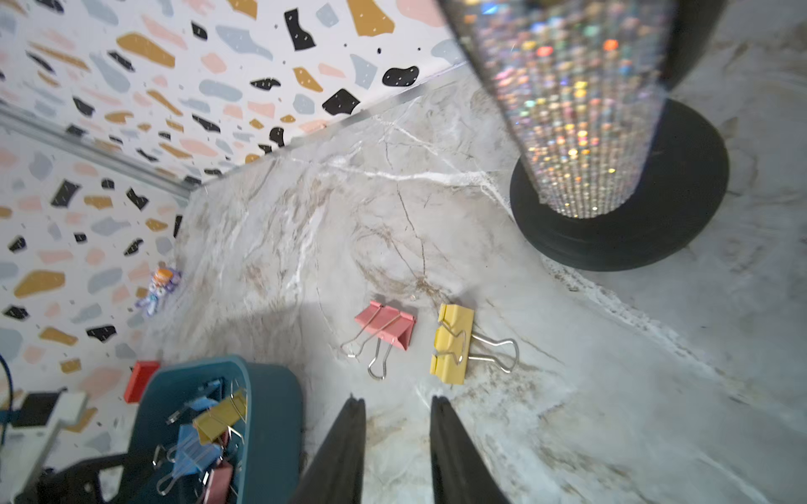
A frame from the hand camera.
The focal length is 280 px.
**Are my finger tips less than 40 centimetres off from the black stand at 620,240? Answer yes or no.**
Yes.

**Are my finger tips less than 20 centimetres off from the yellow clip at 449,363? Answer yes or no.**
Yes.

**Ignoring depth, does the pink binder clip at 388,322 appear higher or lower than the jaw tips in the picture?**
Higher.

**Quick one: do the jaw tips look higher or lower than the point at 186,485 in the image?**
Higher.

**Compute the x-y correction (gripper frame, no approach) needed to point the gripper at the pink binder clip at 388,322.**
1.0 centimetres left, 6.9 centimetres down.

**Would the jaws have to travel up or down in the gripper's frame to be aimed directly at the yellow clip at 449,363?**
Down.

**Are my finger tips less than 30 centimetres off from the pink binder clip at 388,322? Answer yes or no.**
Yes.

